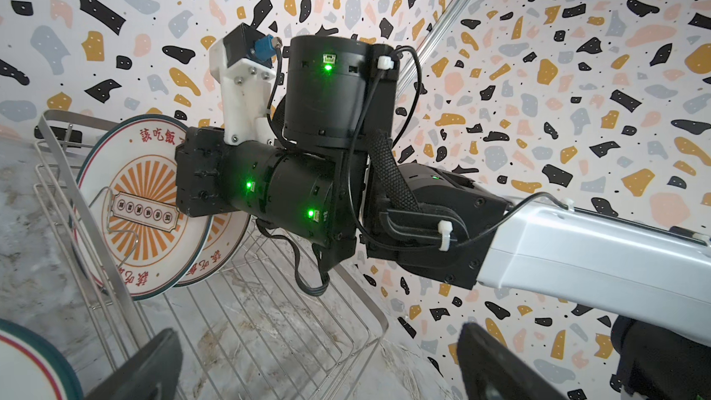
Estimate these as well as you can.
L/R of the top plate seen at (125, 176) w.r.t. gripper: Left.
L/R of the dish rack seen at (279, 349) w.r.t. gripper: Left.
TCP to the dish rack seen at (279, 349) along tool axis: 19.9 cm.
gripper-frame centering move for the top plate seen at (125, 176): Left by 21.4 cm; down by 4.7 cm.
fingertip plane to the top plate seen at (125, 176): 22.9 cm.
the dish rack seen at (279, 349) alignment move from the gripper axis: Left by 5.2 cm; down by 28.9 cm.
